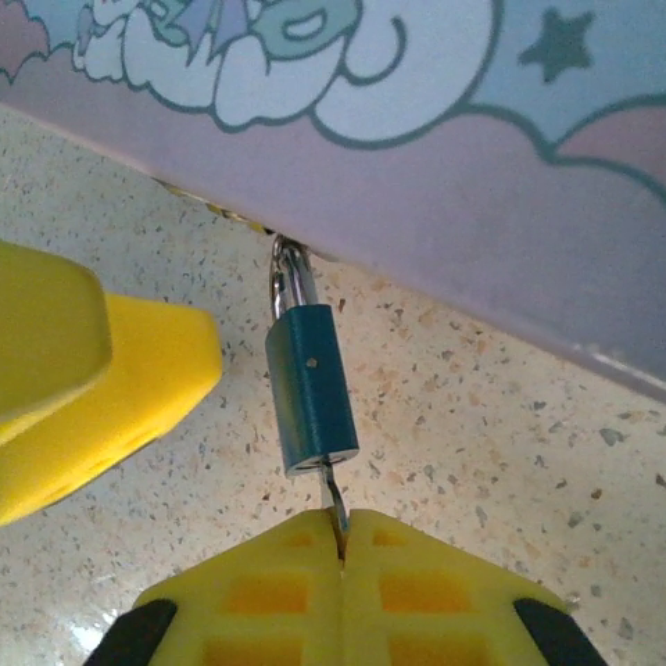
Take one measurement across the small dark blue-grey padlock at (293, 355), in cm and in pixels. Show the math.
Real size ~ 1.2 cm
Endpoints: (268, 359), (338, 348)
Apparent size = sqrt((338 - 268)**2 + (359 - 348)**2) = 71 px
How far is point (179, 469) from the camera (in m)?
0.18
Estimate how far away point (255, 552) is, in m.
0.08
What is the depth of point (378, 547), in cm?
7.7
